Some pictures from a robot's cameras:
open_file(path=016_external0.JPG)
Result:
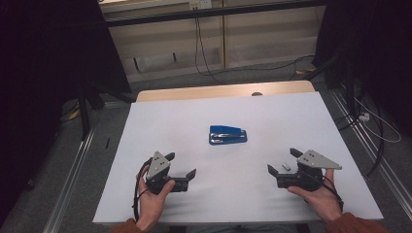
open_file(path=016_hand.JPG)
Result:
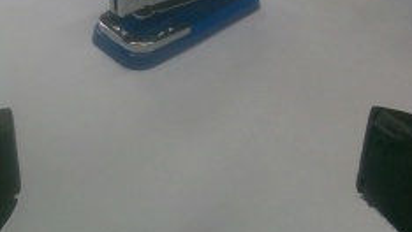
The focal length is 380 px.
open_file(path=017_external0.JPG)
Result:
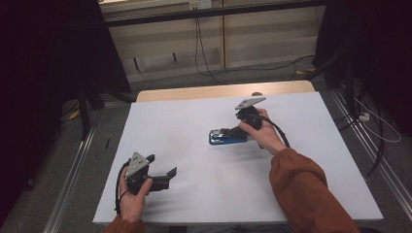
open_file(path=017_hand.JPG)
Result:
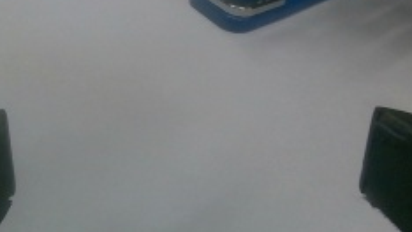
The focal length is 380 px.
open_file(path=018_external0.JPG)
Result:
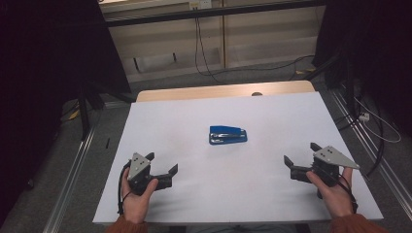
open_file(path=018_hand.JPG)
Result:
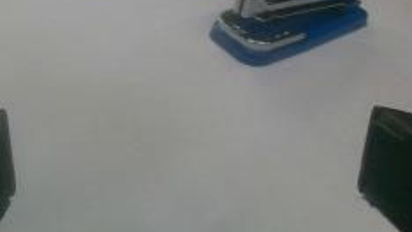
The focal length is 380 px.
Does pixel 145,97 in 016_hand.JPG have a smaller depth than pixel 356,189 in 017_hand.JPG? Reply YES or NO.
NO

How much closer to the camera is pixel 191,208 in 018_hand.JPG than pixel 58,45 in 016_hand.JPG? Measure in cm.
6.8 centimetres

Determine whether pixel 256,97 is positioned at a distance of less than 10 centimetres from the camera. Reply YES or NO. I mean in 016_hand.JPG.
NO

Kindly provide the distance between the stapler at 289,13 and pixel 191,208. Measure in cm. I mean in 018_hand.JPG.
17.2 centimetres

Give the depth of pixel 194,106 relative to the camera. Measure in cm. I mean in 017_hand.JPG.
21.2 centimetres

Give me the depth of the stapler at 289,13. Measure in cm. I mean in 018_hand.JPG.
28.8 centimetres

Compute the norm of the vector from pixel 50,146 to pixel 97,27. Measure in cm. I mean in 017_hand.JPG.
10.5 centimetres

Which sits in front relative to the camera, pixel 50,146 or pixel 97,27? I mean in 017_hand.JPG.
Pixel 50,146

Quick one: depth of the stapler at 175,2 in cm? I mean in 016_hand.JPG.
25.6 centimetres

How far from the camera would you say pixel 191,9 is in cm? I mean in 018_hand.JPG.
33.0 centimetres

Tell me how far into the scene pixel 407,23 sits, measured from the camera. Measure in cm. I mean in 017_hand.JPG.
31.3 centimetres

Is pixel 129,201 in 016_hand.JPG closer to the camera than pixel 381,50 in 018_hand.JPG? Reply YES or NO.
YES

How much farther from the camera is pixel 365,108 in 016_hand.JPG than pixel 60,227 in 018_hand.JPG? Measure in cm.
7.1 centimetres

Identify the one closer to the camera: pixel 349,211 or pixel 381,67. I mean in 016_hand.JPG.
Pixel 349,211

